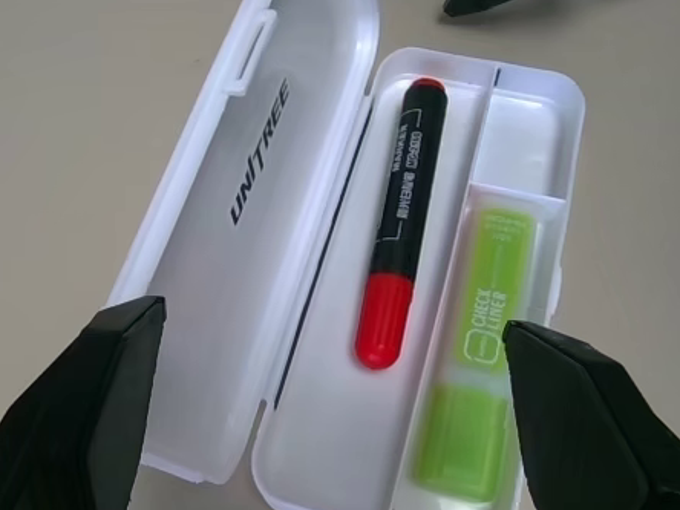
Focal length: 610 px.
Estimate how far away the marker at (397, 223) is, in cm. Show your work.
Actual span ≈ 1.6 cm
Endpoints: (382, 220), (422, 228)
Apparent span = sqrt((422 - 382)^2 + (228 - 220)^2) = 41 px
Distance from the camera = focal length * actual span / apparent span = 610 * 1.6 / 41 = 23.8 cm
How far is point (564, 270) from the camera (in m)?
0.232
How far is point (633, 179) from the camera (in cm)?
24.3
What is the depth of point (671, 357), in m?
0.212
